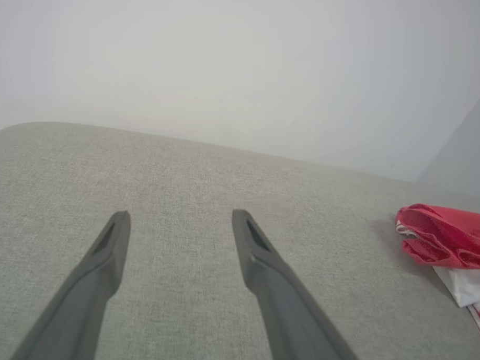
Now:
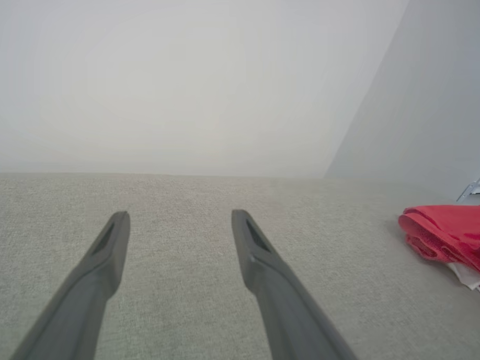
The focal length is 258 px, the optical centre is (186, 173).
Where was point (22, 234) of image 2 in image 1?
[170, 169]
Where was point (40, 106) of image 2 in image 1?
[164, 84]
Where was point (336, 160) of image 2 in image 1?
[429, 170]
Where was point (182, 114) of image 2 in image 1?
[279, 103]
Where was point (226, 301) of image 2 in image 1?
[314, 235]
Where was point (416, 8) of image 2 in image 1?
out of view
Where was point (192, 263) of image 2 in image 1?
[289, 209]
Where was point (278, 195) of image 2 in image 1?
[363, 182]
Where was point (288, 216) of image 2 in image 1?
[370, 198]
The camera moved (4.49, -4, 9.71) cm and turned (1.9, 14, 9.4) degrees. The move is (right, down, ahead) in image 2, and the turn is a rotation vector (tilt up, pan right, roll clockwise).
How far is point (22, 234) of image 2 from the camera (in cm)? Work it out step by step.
Same point in image 1: (170, 169)
Lens distortion: small
With the camera's turn undone = (170, 169) rotated by (-1.9, -14, -9.4) degrees = (105, 186)
Shift in x = 105 - 22 = 83 px
Pixels from centre = 105 - 186 = -81 px
Depth = (focal length × move right - pixels from centre × move ahead) / shift = (258 × 4.49 - (-81) × 9.71) / 83 = (1158.42 - (-786.51)) / 83 = 1944.93 / 83 = 23.4 cm
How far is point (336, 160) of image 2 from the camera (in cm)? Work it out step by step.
Same point in image 1: (429, 170)
Lens distortion: too large to triangulate
Depth by eye ≈ 74.3 cm
